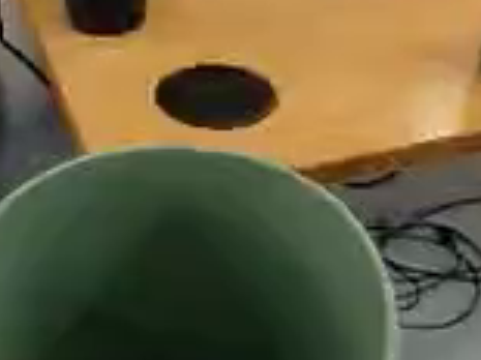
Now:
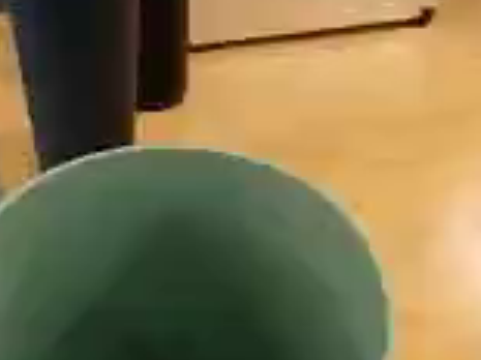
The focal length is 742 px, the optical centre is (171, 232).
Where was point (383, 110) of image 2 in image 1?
out of view
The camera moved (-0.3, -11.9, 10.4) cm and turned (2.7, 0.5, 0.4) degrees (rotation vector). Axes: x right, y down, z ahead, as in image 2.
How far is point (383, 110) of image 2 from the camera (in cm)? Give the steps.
Match in image 1: out of view, so can't triangulate
Estimated depth ≈ 65.8 cm
